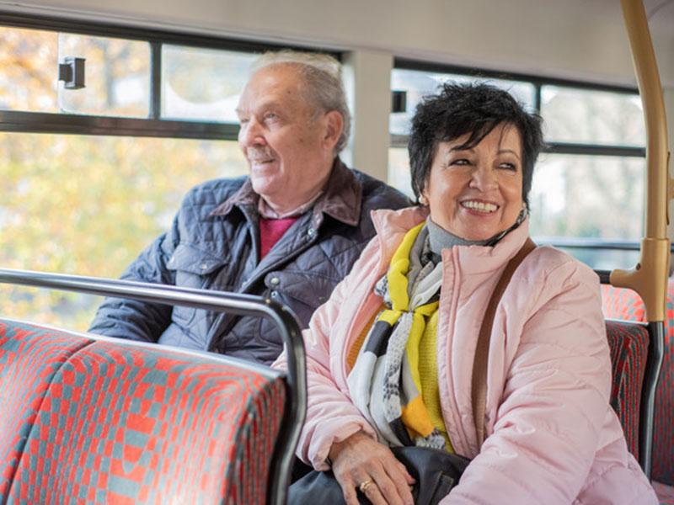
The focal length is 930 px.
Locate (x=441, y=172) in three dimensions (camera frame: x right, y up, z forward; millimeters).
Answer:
(233, 180, 2080)

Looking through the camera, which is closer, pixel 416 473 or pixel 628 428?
pixel 416 473

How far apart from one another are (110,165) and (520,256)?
7.39ft

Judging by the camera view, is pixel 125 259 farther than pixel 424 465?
Yes

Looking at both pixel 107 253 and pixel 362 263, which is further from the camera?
pixel 107 253

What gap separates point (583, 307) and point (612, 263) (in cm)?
486

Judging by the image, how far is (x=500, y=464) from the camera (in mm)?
1703

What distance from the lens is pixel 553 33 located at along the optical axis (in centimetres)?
543

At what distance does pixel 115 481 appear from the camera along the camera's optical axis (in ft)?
4.92

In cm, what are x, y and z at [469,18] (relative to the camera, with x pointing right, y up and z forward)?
(71, 125, 496)

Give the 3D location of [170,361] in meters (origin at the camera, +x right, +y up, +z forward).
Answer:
(-0.27, -0.18, 1.53)

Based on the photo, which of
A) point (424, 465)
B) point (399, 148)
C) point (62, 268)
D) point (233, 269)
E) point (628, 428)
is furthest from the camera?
point (399, 148)

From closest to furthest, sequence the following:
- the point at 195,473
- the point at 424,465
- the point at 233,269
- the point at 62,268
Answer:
the point at 195,473 < the point at 424,465 < the point at 233,269 < the point at 62,268

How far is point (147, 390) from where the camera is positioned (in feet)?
4.95

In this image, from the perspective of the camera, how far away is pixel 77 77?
11.5 ft

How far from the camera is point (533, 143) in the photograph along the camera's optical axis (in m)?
2.08

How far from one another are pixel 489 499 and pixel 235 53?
2.89 metres

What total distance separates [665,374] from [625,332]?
0.50m

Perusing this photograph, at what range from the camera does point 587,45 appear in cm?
563

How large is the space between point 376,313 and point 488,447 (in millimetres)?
453

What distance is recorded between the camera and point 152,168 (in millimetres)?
3869

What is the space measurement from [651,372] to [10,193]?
96.8 inches

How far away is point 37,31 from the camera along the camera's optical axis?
3.44 m
